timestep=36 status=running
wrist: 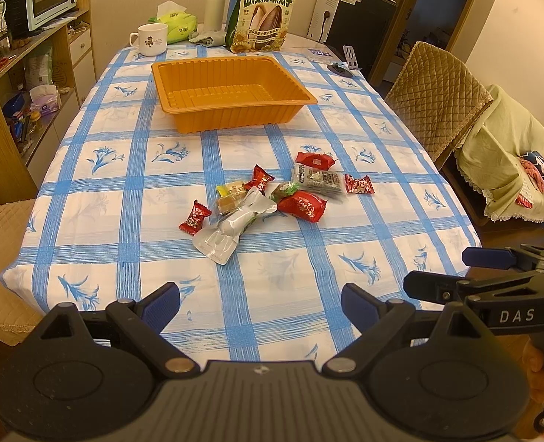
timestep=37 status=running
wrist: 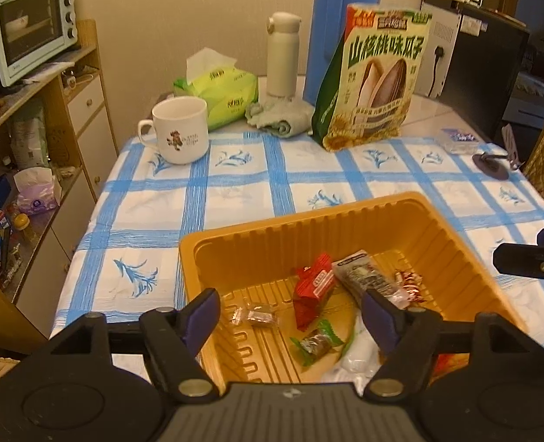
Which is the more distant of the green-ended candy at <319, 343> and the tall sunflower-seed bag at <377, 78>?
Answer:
The tall sunflower-seed bag.
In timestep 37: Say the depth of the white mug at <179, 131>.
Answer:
About 442 mm.
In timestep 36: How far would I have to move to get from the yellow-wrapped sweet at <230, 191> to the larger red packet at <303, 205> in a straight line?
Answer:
About 99 mm.
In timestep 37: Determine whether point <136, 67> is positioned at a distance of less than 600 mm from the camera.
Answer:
Nope.
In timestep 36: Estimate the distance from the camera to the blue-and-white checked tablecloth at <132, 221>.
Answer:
About 322 mm.
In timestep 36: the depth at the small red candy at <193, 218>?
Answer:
About 326 mm.
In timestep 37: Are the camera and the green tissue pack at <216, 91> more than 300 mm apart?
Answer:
Yep.
